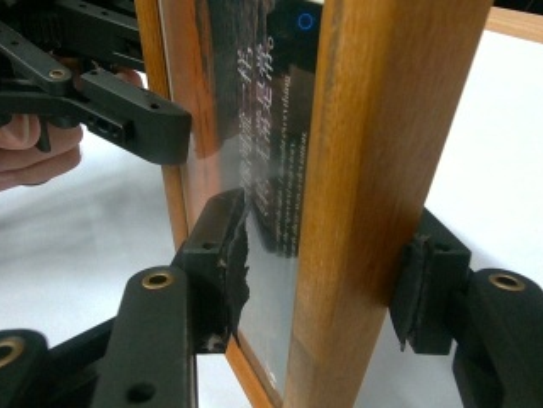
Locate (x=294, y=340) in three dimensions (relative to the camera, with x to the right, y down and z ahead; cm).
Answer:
(0.5, 3.0, 8.2)

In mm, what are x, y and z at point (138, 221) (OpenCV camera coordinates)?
(-95, 13, 263)

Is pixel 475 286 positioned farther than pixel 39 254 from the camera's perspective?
No

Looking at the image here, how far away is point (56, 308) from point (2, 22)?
16.1 cm

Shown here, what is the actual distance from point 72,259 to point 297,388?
21.6 centimetres

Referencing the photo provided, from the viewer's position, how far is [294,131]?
0.064 m

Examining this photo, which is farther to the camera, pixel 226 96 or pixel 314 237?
pixel 226 96

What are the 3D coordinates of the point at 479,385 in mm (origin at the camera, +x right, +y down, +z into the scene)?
(35, 31, 62)

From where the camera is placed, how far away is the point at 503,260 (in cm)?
18.1

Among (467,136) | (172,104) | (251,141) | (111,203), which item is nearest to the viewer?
(251,141)

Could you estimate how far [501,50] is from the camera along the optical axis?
0.312 meters

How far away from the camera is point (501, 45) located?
1.043 feet

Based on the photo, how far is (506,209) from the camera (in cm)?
20.2

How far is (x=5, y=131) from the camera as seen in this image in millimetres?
149

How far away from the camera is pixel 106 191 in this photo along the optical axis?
0.979 ft

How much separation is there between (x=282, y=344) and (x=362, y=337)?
20 millimetres

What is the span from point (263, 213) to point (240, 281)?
1.6 cm

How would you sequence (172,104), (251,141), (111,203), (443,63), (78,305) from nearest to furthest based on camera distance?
(443,63), (251,141), (172,104), (78,305), (111,203)

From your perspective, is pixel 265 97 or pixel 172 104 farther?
pixel 172 104

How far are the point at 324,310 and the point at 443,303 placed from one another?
0.079 ft

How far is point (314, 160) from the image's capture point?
0.059m

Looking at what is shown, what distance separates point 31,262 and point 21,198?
3.64 inches

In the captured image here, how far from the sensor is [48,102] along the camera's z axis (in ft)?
0.419
